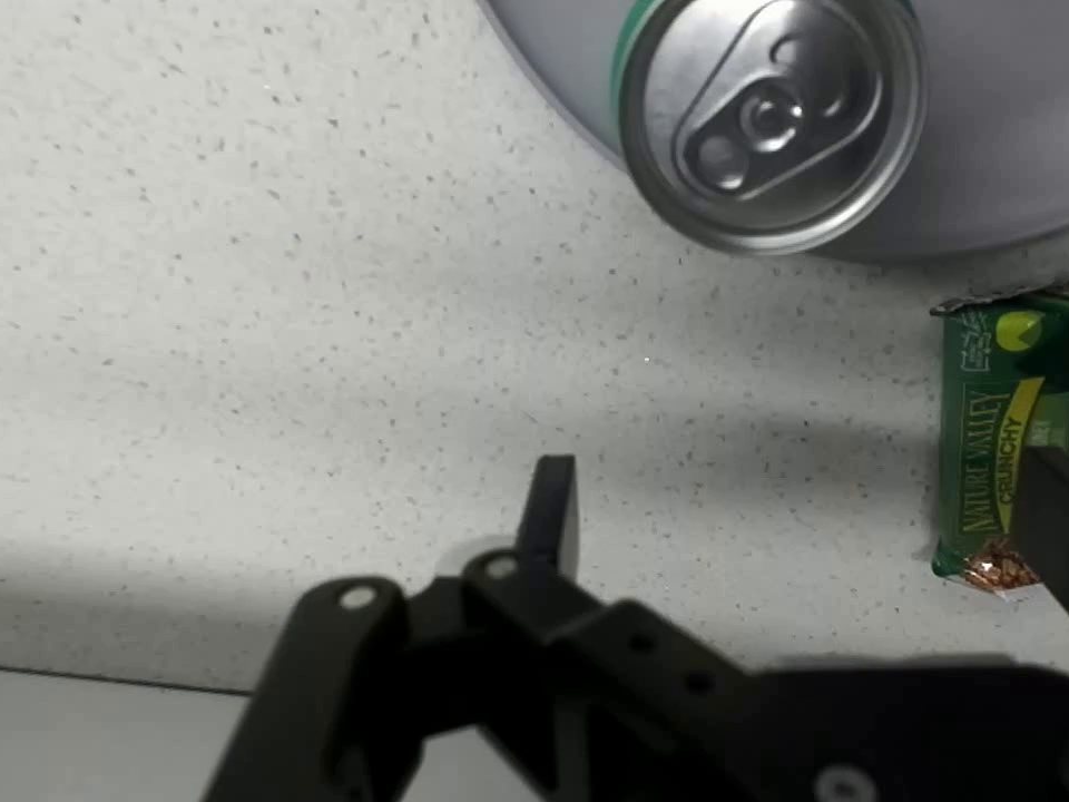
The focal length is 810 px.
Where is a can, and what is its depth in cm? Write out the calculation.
Location: (766, 87)
Endpoints: (618, 126), (921, 126)
Apparent span = 921 - 618 = 303 px
True span ~ 5.2 cm
Depth = focal length * true span / apparent span = 810 * 5.2 / 303 = 13.9 cm
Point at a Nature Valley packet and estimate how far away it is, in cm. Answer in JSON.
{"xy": [1014, 332], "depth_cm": 25.7}
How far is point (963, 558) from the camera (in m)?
0.310
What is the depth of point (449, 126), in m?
0.249
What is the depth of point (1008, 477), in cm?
28.4
